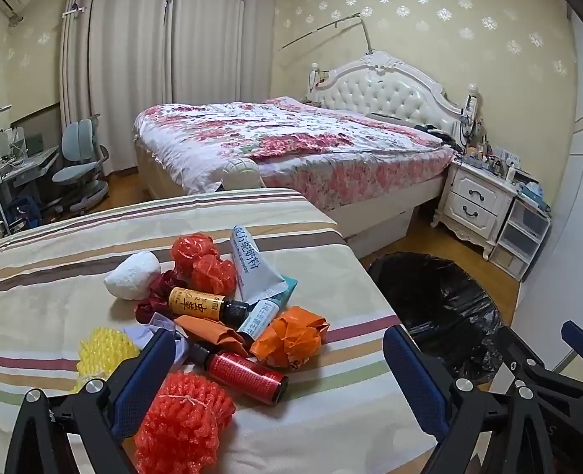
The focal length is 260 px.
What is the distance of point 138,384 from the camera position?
64 mm

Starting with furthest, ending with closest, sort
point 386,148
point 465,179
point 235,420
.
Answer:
point 465,179
point 386,148
point 235,420

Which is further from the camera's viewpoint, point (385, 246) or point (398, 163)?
point (385, 246)

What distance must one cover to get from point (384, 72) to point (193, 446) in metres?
2.65

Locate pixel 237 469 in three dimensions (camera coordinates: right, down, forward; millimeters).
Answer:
(-31, 138, 104)

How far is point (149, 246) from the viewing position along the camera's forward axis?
28.8 centimetres

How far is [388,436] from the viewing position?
12.7 cm

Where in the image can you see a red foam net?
[182, 431]

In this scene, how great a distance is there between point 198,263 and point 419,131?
5.983ft

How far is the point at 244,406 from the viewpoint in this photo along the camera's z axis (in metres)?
0.14

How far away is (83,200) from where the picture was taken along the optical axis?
168.5cm

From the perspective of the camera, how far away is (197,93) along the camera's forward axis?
239.5cm

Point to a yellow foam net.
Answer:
(105, 353)

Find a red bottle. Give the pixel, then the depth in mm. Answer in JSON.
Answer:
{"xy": [247, 374], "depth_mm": 144}

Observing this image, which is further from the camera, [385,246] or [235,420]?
[385,246]

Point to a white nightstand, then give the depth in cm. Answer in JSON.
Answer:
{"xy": [475, 196], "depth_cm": 140.9}

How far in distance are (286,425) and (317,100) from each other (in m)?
3.05

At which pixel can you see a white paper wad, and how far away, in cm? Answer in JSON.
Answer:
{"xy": [132, 275], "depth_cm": 19.7}

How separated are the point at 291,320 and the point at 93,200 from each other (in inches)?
90.64

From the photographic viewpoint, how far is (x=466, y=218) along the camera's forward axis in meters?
1.50

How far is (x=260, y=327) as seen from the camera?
18.8 centimetres

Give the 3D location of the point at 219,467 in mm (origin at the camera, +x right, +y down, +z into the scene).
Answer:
(-42, 137, 103)

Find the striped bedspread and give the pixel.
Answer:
[44, 280]
